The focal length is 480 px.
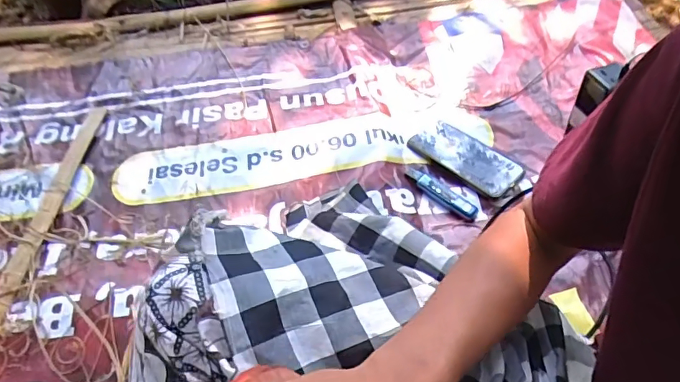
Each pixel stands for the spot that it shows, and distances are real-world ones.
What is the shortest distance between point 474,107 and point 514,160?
4.91 inches

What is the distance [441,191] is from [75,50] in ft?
2.618

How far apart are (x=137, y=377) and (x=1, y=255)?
41.9 centimetres

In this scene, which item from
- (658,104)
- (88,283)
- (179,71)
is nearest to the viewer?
(658,104)

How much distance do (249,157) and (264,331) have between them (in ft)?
1.380

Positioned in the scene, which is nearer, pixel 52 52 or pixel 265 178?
pixel 265 178

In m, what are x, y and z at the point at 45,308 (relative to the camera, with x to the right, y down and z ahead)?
(-0.381, 0.152, 0.618)

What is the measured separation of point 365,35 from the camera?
3.047 ft

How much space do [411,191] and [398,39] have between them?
37.0 centimetres

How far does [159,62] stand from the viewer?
937mm

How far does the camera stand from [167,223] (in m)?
0.700

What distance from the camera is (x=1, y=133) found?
83.8 centimetres

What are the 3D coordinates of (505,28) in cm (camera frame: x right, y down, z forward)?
(31.5, -30.8, 90.8)

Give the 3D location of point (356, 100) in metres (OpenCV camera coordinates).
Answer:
(0.028, -0.155, 0.817)

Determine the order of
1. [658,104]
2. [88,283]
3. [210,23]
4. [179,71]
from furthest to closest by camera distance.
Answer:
[210,23]
[179,71]
[88,283]
[658,104]

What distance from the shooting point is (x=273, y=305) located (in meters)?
0.391

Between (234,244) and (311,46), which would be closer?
(234,244)

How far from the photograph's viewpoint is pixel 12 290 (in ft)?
2.090

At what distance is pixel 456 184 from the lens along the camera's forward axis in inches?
27.65

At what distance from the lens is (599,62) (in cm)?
83.1

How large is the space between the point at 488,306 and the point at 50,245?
618mm

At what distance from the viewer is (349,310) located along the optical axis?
1.319 feet

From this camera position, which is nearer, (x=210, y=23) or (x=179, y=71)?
(x=179, y=71)
